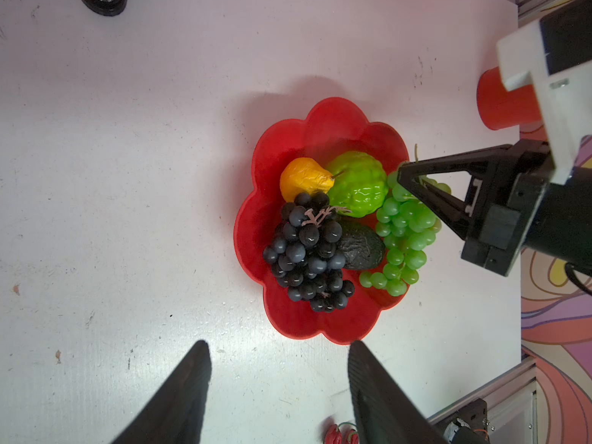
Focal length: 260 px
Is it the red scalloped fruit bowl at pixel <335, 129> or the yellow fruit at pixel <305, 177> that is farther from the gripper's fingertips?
The red scalloped fruit bowl
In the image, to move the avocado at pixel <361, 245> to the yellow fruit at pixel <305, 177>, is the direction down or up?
Up
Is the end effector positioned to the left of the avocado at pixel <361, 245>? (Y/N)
Y
